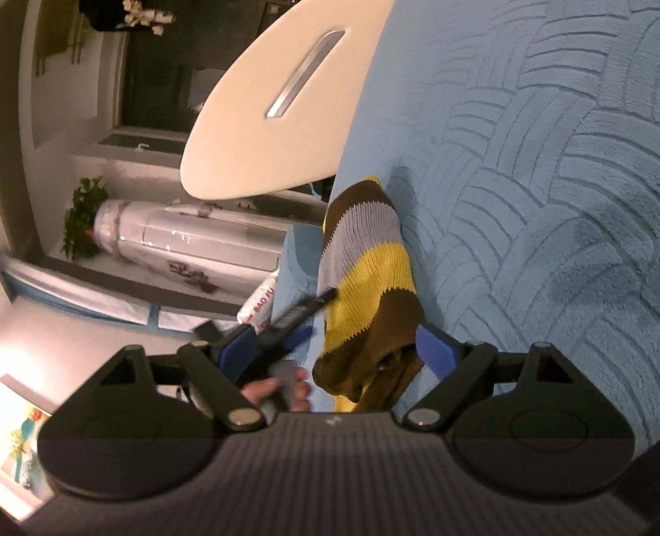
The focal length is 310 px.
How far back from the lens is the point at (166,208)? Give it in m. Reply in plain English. Its depth is about 1.662 meters.
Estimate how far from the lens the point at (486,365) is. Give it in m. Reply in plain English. It's 0.080 meters away.
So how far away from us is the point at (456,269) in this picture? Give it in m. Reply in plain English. It's 0.268 meters away.
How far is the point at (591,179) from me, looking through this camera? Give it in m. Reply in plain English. Roughly 0.130 meters from the viewpoint.
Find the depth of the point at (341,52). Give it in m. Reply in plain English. Approximately 0.745 meters.
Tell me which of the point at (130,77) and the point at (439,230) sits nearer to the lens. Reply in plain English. The point at (439,230) is closer to the camera.
